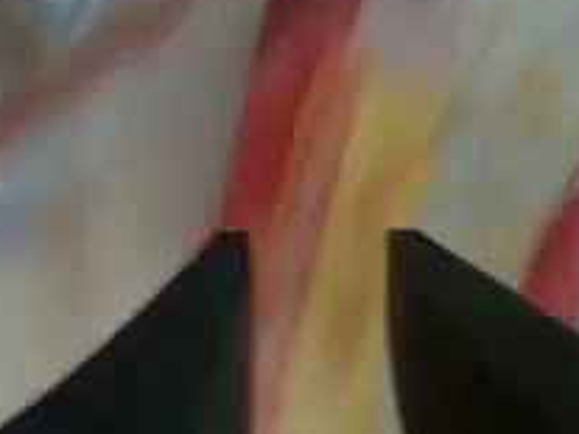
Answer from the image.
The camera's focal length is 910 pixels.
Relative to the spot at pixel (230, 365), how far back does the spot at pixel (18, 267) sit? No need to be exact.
7 centimeters behind.

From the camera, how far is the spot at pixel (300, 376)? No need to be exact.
14 centimeters from the camera.

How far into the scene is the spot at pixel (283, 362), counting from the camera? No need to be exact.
Roughly 14 centimeters.

